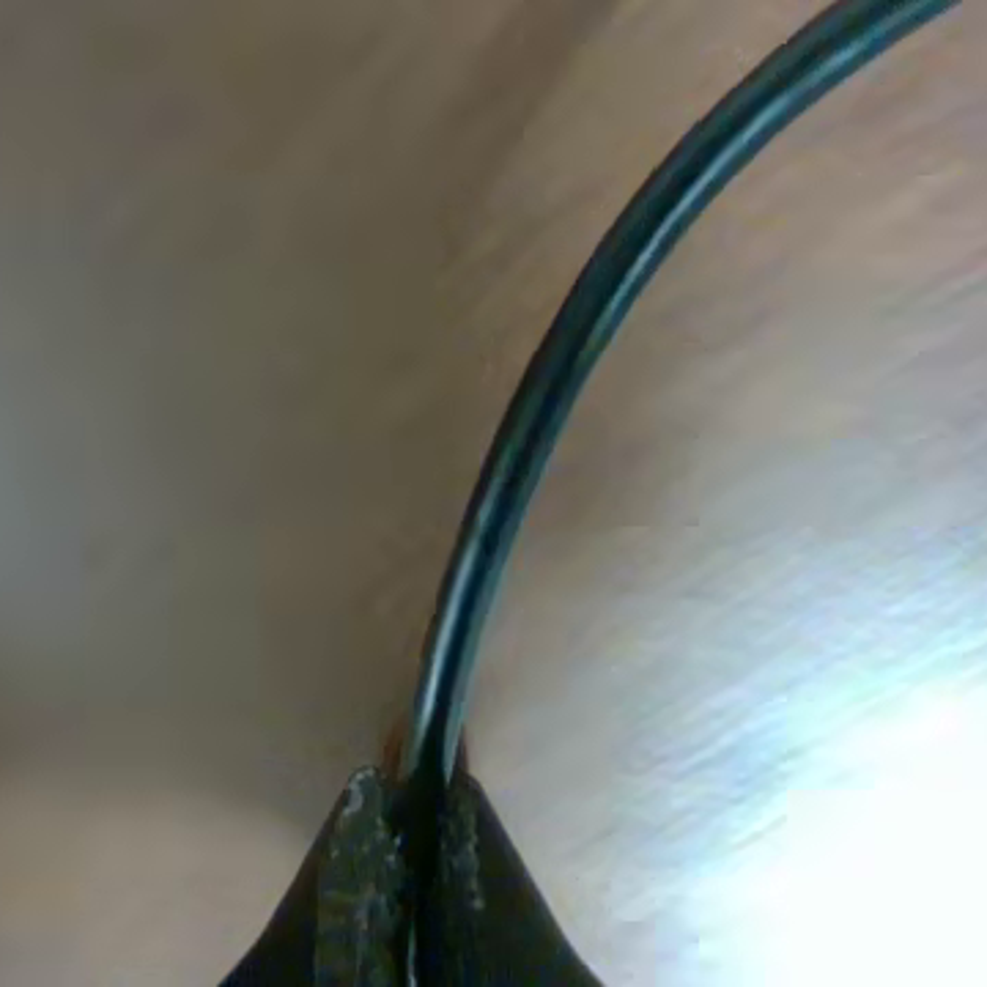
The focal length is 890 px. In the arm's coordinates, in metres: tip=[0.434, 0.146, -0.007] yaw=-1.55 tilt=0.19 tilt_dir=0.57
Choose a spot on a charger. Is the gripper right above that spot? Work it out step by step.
Charger: at (579, 371)
Going straight down, the gripper lands at: (429, 796)
Offset right in the picture ≈ 0.014 m
Offset up in the picture ≈ 0.047 m
Picture right, in the arm's axes = (cos(yaw), sin(yaw)) = (cos(-1.55), sin(-1.55)) = (0.021, -1.000)
Picture up, in the arm's axes = (-sin(yaw), cos(yaw)) = (1.000, 0.021)
Move = offset right × picture right + offset up × picture up = 0.014 × (0.021, -1.000) + 0.047 × (1.000, 0.021) = (0.047, -0.013) m
Goal = tip + move = (0.434, 0.146) + (0.047, -0.013) = (0.481, 0.133) m
Distance to move = √(0.047² + (-0.013)²) = 0.049 m
Lined up (within 0.02 m)? 0.049 ≥ 0.02, so no
